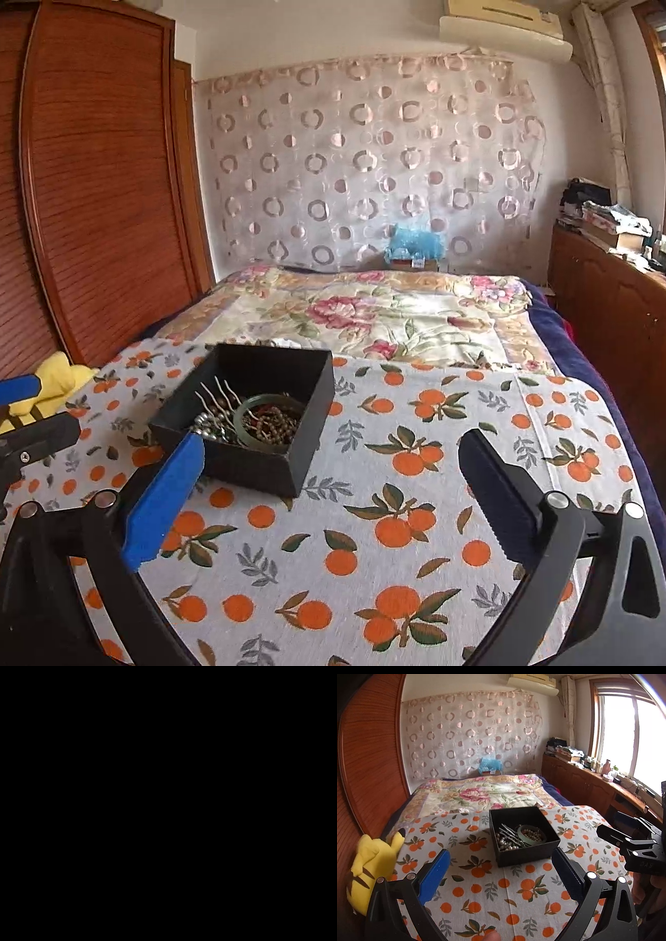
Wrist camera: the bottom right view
Query: What's the camera-distance offset of pixel 513,731 beyond the bed @ 481,795 in metres?
Result: Approximately 0.63 m
Query: please estimate depth for pixel 450,796
(in metres)
Result: Approximately 1.07 m
Query: depth from camera for the orange-print cloth @ 481,896
(in metres)
Result: Approximately 0.19 m
Query: Camera-to-pixel 452,766 range in metres?
Result: Approximately 1.84 m
